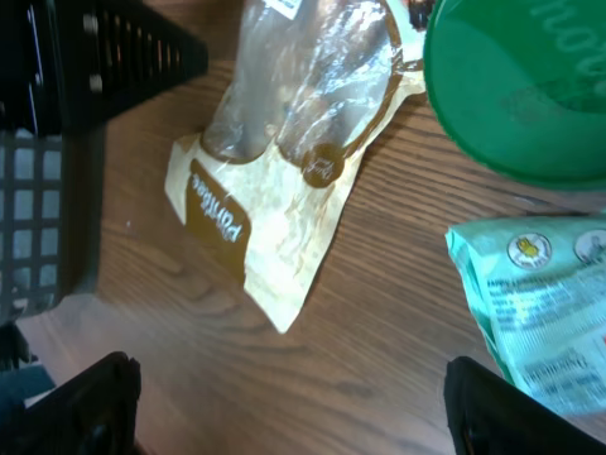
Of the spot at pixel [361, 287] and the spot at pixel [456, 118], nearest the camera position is the spot at pixel [456, 118].
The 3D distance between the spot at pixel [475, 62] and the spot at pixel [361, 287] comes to 143 millimetres.
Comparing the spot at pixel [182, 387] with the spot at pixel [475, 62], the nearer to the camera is the spot at pixel [475, 62].
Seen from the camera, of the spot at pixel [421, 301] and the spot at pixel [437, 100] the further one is the spot at pixel [421, 301].
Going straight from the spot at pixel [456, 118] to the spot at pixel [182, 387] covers 319 millimetres.
